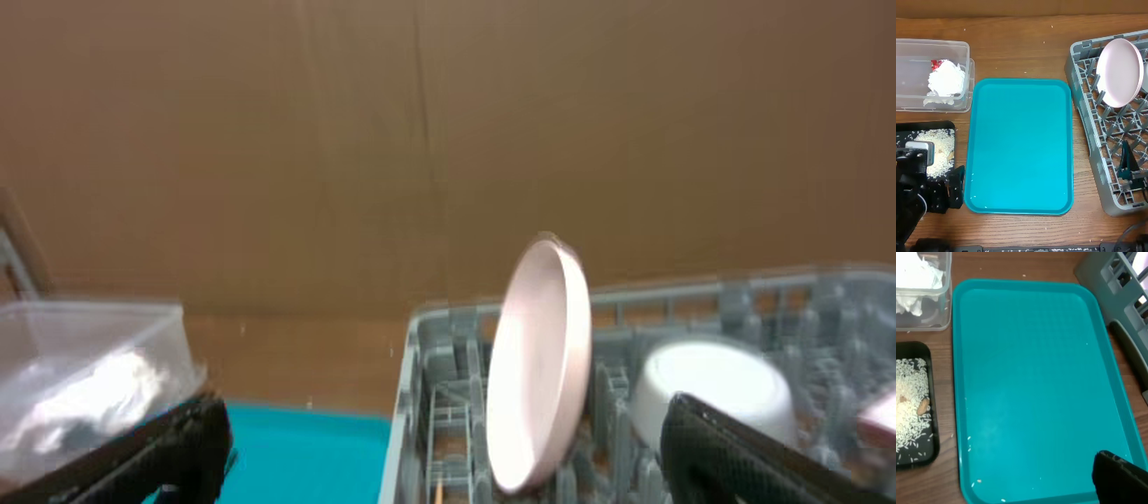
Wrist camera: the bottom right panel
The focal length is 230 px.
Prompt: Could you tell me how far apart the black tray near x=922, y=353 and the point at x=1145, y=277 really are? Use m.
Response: 0.45

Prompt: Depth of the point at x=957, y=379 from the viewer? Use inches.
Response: 14

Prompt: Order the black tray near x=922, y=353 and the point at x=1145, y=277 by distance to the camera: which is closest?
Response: black tray near x=922, y=353

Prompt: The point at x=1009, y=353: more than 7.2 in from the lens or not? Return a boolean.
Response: true

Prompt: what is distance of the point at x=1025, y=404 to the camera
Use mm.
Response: 388

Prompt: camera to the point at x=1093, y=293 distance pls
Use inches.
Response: 20

